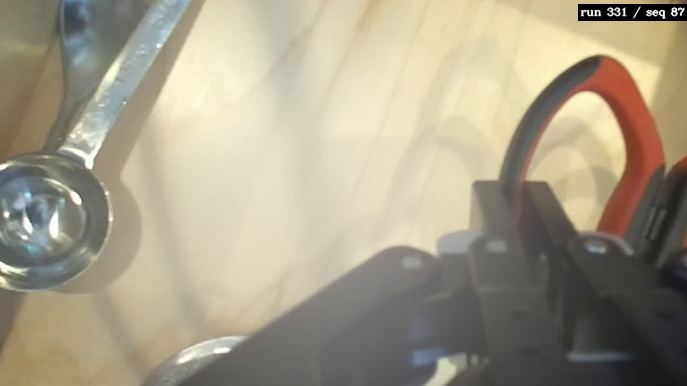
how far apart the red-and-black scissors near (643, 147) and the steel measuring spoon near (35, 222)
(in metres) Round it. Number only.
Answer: 0.19
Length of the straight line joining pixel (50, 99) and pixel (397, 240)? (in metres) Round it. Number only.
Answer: 0.13
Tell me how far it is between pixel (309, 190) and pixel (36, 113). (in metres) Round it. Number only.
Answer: 0.10
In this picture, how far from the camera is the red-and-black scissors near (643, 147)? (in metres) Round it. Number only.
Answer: 0.17
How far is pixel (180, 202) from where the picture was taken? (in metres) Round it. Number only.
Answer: 0.22
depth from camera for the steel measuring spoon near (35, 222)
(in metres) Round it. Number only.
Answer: 0.20
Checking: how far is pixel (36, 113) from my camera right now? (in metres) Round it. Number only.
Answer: 0.22
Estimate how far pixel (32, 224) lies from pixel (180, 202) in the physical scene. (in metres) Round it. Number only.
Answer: 0.05
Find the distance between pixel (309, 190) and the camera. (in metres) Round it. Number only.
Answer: 0.22
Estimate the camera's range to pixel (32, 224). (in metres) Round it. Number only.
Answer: 0.20
